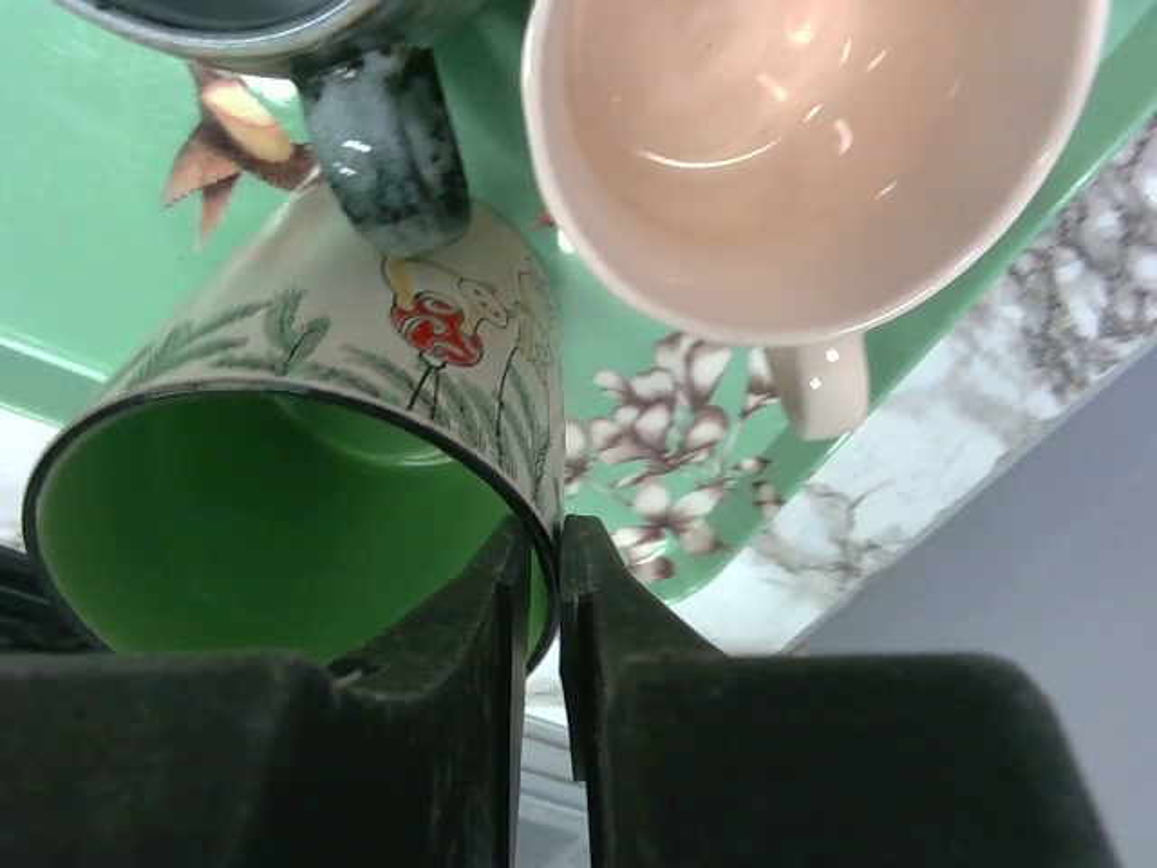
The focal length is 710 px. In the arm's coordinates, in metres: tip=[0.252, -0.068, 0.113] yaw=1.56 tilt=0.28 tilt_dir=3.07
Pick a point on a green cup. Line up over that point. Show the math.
Green cup: at (319, 442)
Going straight down, the gripper lands at: (550, 323)
Error right in the image: about -0.064 m
Error up in the image: about -0.013 m
Image right, in the arm's axes = (cos(yaw), sin(yaw)) = (cos(1.56), sin(1.56)) = (0.011, 1.000)
Image up, in the arm's axes = (-sin(yaw), cos(yaw)) = (-1.000, 0.011)
Move = error right * image right + error up * image up = -0.064 * (0.011, 1.000) + (-0.013) * (-1.000, 0.011) = (0.012, -0.064) m
New position = tip + move = (0.252, -0.068) + (0.012, -0.064) = (0.264, -0.132) m
Distance to move = sqrt(0.012^2 + (-0.064)^2) = 0.065 m
Already lined up (within 0.02 m)? 0.065 >= 0.02, so no
